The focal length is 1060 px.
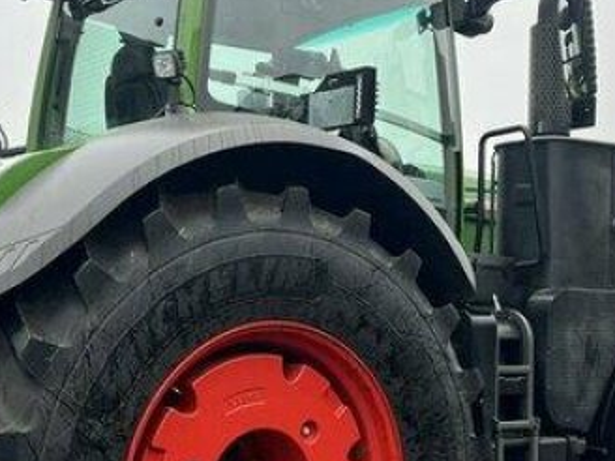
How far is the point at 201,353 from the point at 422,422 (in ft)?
2.24

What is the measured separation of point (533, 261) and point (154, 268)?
176 centimetres

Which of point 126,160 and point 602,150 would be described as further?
point 602,150

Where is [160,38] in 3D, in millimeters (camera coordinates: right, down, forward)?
(-467, -605, 3456)

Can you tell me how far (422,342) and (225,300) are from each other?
61cm

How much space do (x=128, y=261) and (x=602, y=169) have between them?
205 cm

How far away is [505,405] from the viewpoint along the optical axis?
342 cm

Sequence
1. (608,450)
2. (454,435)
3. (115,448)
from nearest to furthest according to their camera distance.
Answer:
(115,448), (454,435), (608,450)

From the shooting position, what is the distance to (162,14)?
3.45m

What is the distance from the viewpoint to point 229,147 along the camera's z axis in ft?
8.57

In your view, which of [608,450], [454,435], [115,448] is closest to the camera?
[115,448]

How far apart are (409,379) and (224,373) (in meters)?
0.54

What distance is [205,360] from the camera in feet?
8.66

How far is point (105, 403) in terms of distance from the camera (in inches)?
92.4

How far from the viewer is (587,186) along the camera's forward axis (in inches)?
151

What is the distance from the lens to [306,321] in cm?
271

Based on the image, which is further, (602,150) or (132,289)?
(602,150)

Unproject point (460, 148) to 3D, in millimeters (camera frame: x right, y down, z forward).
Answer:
(565, -297, 3974)

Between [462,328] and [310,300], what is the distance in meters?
0.76

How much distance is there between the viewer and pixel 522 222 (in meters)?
3.85

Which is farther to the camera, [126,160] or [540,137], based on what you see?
[540,137]

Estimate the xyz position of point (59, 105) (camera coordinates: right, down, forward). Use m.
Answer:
(-0.94, -0.47, 4.11)

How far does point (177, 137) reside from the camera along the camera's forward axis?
8.53 ft
